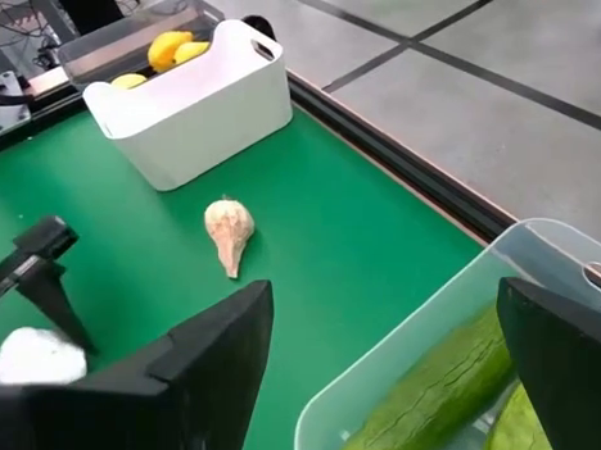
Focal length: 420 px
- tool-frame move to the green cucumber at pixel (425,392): 37 mm to the right, 112 mm down and 89 mm forward
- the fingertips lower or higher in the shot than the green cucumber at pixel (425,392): higher
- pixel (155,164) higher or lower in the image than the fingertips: higher
